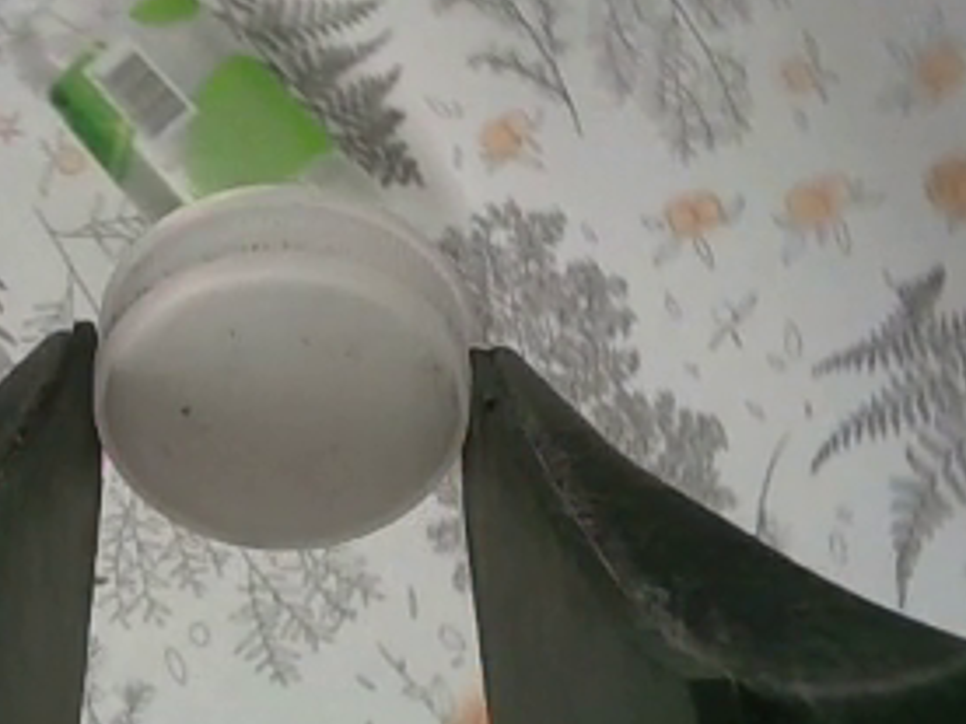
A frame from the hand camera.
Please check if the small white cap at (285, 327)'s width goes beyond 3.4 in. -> No.
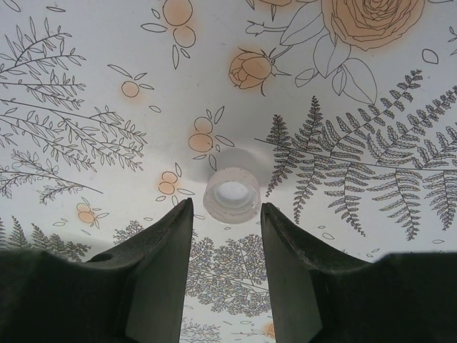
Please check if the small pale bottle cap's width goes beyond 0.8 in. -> Yes.
